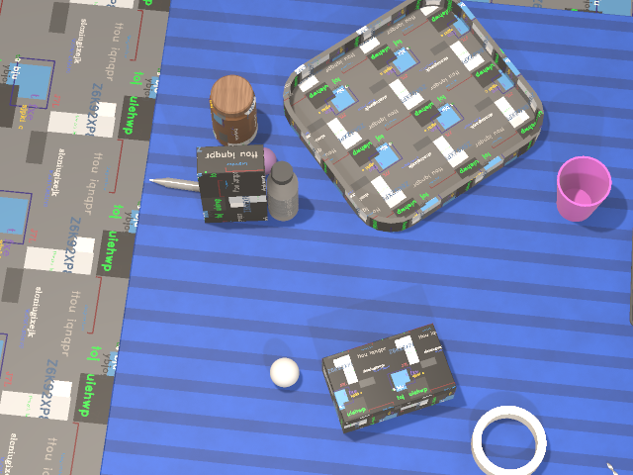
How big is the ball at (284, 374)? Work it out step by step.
True span ≈ 3.7 cm
Edges: (284, 358), (284, 386)
Apparent span = 386 − 358 = 28 px
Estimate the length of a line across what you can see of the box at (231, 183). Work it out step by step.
True span ≈ 8.8 cm
Edges: (199, 185), (265, 182)
Apparent span = √((265 − 199)² + (185 − 182)²) = 66 px
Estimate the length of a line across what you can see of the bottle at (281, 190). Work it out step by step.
True span ≈ 4.2 cm
Edges: (267, 190), (298, 190)
Apparent span = 298 − 267 = 31 px
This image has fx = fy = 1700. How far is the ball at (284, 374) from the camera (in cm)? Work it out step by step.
Depth = focal length × true span / apparent span = 1700 × 3.7 / 28 = 224.6 cm
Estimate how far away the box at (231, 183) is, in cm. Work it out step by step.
Depth = focal length × true span / apparent span = 1700 × 8.8 / 66 = 226.7 cm
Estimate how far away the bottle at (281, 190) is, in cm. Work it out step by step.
Depth = focal length × true span / apparent span = 1700 × 4.2 / 31 = 230.3 cm
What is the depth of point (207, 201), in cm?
232.3
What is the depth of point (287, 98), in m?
2.429
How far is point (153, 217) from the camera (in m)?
2.404
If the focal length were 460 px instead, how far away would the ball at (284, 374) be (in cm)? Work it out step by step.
Depth = focal length × true span / apparent span = 460 × 3.7 / 28 = 60.8 cm
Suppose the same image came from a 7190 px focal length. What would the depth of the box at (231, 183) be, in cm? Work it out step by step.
Depth = focal length × true span / apparent span = 7190 × 8.8 / 66 = 958.7 cm
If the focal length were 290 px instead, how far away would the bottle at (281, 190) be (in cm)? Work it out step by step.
Depth = focal length × true span / apparent span = 290 × 4.2 / 31 = 39.3 cm
